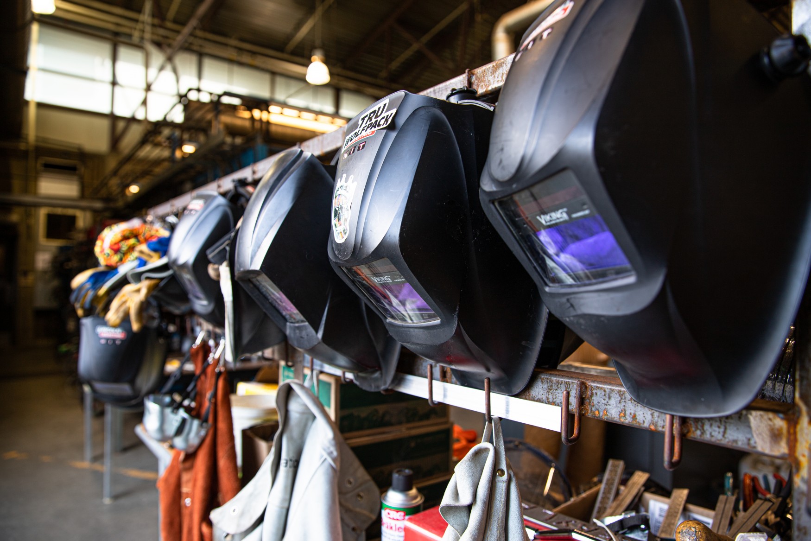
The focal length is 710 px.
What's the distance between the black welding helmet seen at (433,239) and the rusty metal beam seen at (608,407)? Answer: Close to 198 mm.
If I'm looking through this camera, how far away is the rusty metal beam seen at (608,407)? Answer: 575 mm.
